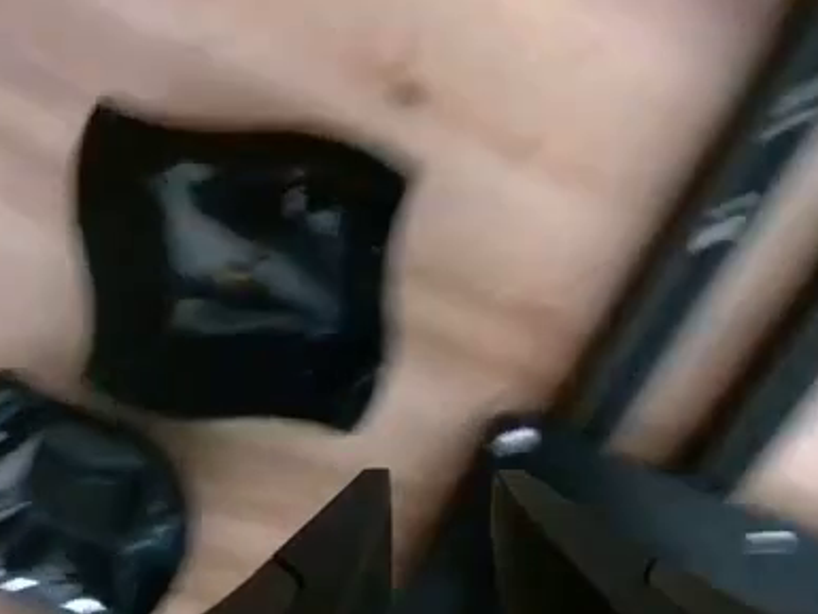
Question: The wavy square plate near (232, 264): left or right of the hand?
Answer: Left.

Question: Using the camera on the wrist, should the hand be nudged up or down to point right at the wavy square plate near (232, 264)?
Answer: Up.

